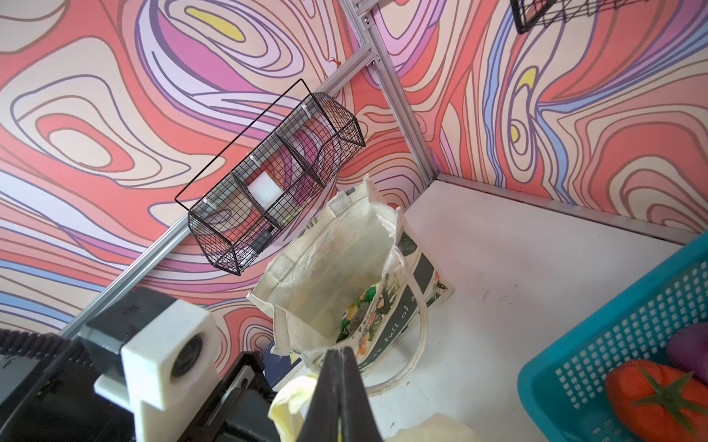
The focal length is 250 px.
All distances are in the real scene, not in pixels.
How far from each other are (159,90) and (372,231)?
0.476 meters

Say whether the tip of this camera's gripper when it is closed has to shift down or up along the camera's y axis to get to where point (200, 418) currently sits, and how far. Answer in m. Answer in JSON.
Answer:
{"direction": "down", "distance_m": 0.062}

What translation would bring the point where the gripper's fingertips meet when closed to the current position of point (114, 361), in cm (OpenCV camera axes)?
(-9.1, 0.4, 0.7)

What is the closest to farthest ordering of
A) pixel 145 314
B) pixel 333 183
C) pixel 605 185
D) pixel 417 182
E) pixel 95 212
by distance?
pixel 145 314 → pixel 605 185 → pixel 95 212 → pixel 333 183 → pixel 417 182

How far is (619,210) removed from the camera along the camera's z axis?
422 millimetres

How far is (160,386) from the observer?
10.4 cm

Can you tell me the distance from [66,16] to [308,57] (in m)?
0.399

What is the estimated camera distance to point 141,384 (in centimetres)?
10.2

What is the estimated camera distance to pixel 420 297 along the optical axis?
13.84 inches

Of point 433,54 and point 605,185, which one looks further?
point 433,54

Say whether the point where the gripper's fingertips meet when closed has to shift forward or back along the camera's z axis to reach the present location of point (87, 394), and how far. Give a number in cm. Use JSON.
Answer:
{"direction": "forward", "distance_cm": 5.5}

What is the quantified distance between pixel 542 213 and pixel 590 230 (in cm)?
7.6

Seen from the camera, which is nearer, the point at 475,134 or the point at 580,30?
the point at 580,30

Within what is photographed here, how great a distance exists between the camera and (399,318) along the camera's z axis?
0.401 m

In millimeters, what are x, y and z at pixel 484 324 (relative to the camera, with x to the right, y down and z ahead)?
(246, 167, 420)

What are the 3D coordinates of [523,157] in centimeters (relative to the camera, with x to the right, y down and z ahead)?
(37.4, -11.9, 50.3)

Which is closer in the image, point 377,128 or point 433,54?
point 433,54

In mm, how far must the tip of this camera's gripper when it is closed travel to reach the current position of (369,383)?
446

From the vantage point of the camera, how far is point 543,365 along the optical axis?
10.51 inches

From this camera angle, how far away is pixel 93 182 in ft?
1.522

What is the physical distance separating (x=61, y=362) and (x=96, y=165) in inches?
18.25

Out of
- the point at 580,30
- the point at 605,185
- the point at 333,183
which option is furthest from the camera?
the point at 333,183

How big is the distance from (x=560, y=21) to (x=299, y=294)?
21.40 inches

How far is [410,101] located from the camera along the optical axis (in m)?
0.655

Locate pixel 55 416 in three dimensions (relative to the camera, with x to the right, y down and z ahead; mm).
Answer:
(-156, 101, 135)

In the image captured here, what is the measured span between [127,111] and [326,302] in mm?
510

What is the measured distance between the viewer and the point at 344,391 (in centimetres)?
7.0
